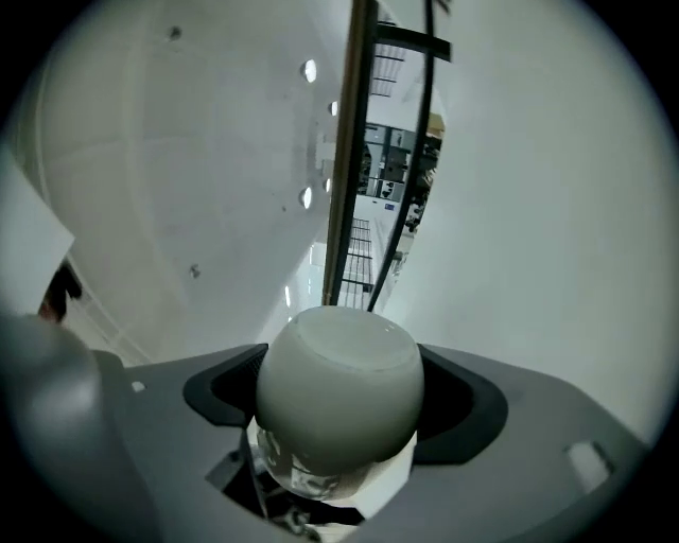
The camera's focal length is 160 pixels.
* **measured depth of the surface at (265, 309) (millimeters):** 3453
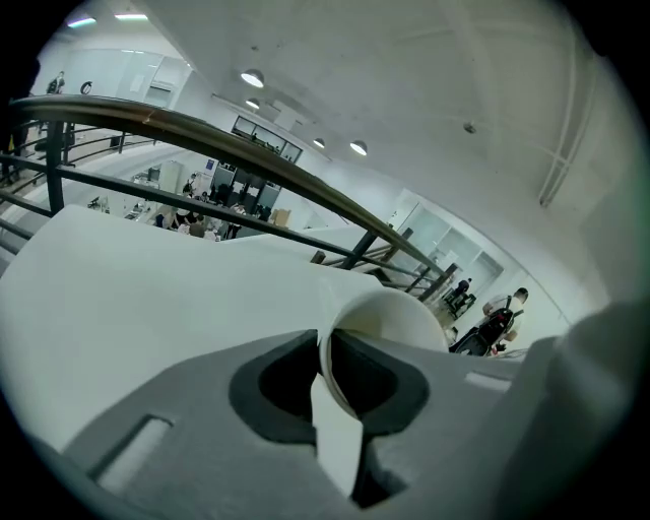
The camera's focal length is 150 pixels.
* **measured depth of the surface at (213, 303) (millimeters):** 252
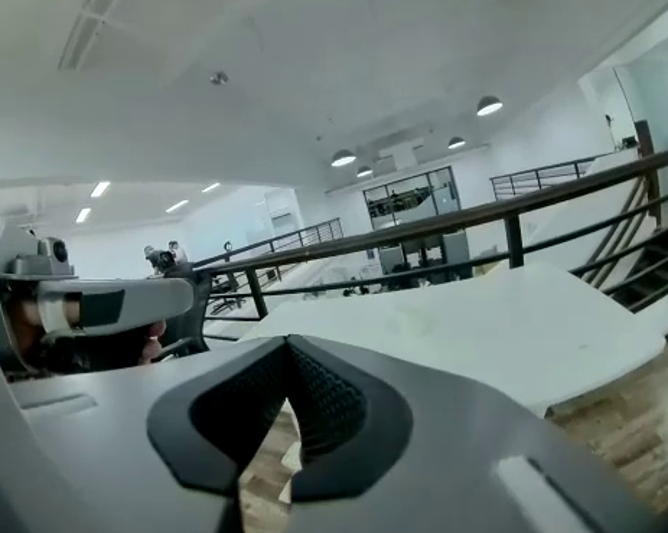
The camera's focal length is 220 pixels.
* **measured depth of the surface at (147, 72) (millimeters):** 1376
